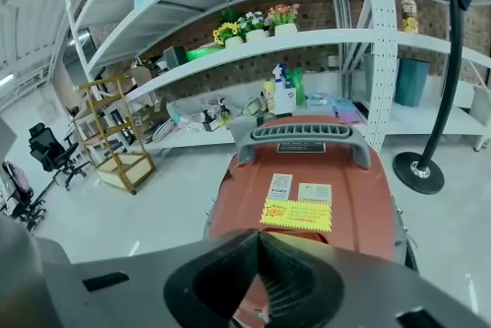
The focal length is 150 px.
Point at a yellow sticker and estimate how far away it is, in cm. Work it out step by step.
Pixel: (278, 213)
Edges: (295, 228), (297, 201)
Size in pixels = √((297 − 295)² + (228 − 201)²) = 27 px
Physical size ≈ 2.5 cm
Depth = focal length × physical size ÷ size in pixels = 150 × 2.5 ÷ 27 = 13.9 cm
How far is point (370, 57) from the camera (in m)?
0.64
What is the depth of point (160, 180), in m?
0.96
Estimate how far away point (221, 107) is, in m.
0.83
